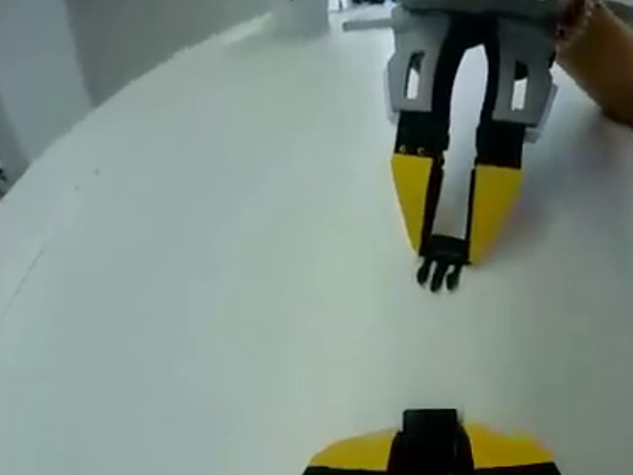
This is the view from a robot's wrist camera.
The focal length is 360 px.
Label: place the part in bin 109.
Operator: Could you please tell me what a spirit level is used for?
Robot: A spirit level is used to check whether a surface is perfectly horizontal or vertical.
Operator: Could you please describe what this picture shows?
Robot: Two grippers with yellow tips face each other over a white surface, each holding a small black piece.
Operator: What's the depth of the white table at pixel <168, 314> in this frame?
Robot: Around 18.1 centimetres.
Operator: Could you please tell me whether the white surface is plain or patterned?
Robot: The white surface is mostly plain, with a few tiny dark specks on the left.
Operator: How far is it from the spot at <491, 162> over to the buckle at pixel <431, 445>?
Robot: Around 11.2 centimetres.
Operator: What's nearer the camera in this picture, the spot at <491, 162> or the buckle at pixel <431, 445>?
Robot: The buckle at pixel <431, 445>.
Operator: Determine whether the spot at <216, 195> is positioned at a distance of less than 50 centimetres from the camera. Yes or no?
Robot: Yes.
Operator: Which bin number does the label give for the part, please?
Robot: The label says the part goes in bin 109.
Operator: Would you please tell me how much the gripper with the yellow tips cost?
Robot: I can't tell its price from the photo.
